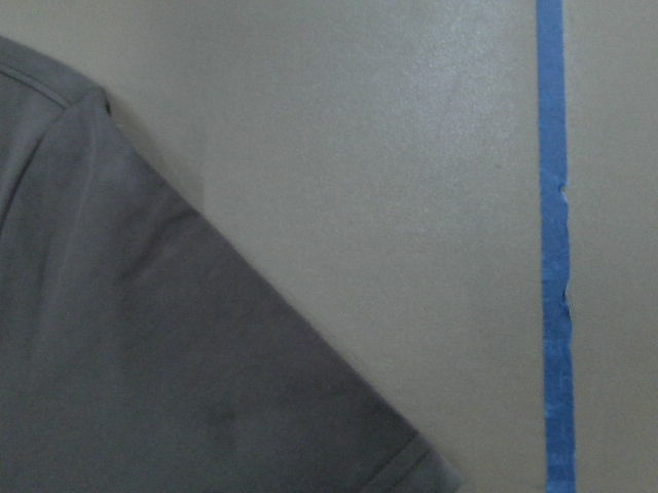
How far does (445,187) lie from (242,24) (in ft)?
0.36

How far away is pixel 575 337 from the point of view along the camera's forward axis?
0.17m

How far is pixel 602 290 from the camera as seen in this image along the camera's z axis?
0.561 ft

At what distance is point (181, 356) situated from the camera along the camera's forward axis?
0.595 ft

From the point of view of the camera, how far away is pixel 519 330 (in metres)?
0.17

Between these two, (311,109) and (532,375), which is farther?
(311,109)

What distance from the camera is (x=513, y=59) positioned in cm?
18.6

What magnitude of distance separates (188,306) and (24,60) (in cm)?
13.2

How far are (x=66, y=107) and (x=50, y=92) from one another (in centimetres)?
1.0

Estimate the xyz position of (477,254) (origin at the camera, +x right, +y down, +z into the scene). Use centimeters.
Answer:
(5.5, 0.3, 17.7)

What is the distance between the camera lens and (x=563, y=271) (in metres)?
0.17

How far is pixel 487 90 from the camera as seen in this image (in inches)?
7.29

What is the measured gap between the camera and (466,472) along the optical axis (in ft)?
0.55

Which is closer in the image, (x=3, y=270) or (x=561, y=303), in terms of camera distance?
(x=561, y=303)

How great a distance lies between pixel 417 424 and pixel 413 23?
0.16 meters

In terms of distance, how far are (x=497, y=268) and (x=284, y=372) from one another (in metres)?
0.09

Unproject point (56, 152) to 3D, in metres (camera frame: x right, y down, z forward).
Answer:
(-0.114, -0.039, 0.198)

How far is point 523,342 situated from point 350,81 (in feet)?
0.39

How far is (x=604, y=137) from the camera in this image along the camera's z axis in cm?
17.9

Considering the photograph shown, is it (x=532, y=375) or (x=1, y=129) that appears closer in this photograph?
(x=532, y=375)

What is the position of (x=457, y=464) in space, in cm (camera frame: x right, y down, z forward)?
(4.5, 7.7, 16.7)
